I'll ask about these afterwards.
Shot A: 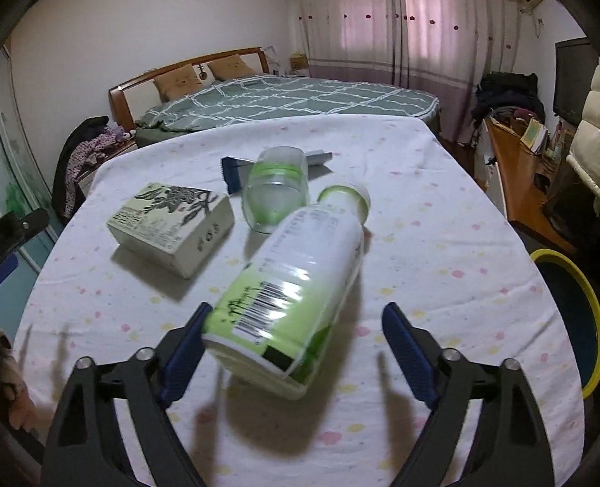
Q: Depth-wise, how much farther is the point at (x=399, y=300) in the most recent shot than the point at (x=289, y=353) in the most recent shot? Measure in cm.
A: Estimated 6.5 cm.
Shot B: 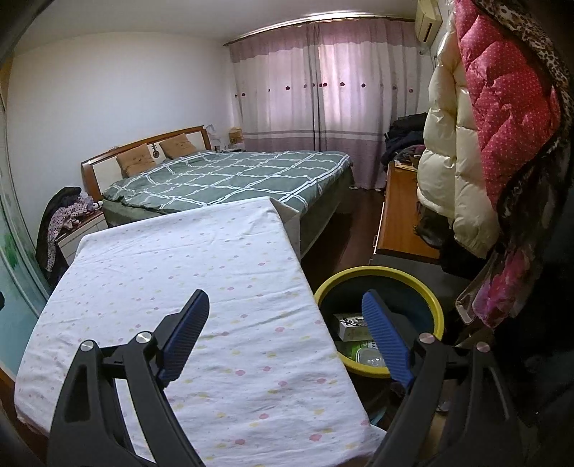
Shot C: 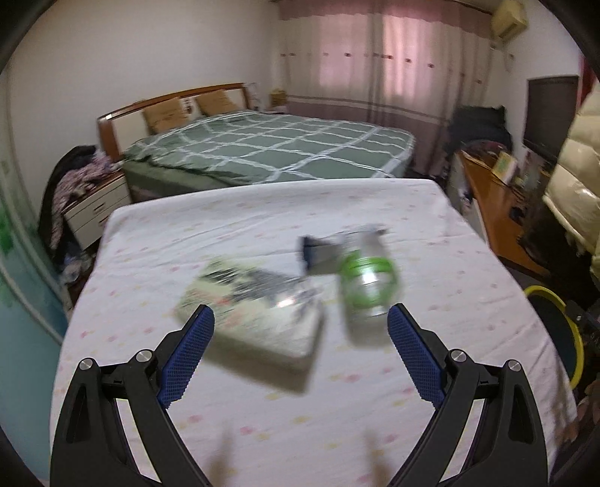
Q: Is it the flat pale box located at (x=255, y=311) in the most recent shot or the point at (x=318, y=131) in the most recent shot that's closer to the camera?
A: Closer: the flat pale box located at (x=255, y=311) in the most recent shot
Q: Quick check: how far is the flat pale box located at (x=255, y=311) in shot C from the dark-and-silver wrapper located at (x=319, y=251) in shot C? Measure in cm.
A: Close to 10.0 cm.
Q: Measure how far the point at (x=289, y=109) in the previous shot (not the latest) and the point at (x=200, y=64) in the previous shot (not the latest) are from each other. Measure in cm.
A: About 164.1 cm apart.
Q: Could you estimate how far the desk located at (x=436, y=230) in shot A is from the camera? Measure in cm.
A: Approximately 18.7 cm.
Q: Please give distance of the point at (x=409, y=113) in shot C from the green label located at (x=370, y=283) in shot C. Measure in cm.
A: It's about 290.5 cm.
